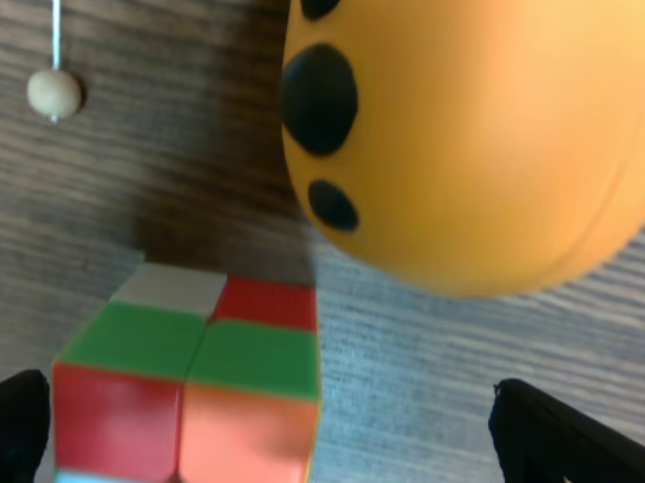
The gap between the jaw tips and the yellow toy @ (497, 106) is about 7.1 cm.
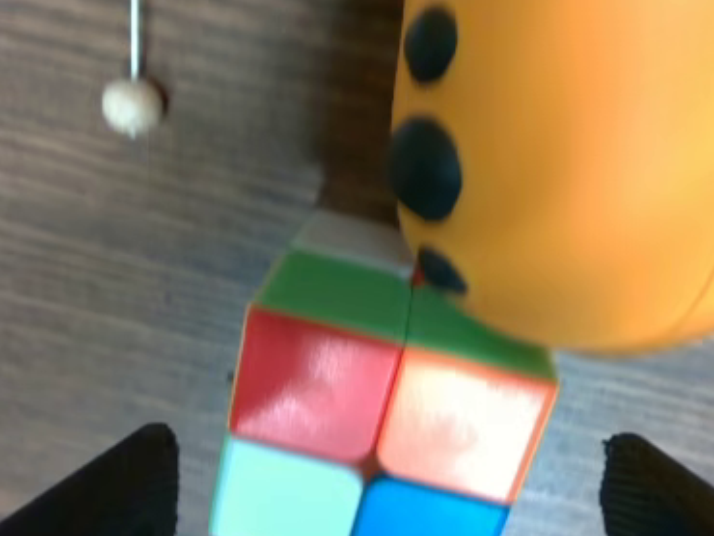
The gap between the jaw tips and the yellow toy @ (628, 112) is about 6.0 cm.
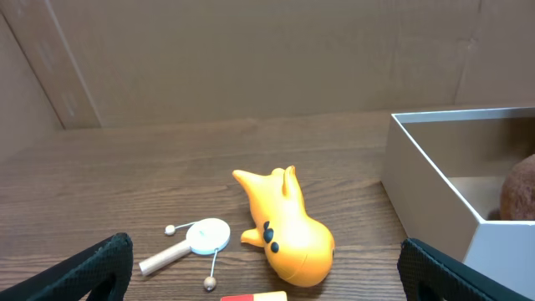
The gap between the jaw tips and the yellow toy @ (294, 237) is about 14.8 cm.
